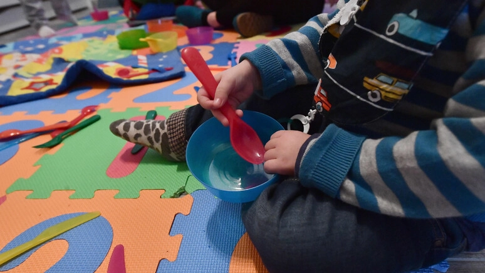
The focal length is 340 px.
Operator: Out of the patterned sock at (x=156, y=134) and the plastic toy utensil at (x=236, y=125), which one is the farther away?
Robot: the patterned sock
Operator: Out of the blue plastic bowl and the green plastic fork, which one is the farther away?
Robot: the green plastic fork
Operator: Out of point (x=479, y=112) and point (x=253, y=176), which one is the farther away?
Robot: point (x=253, y=176)
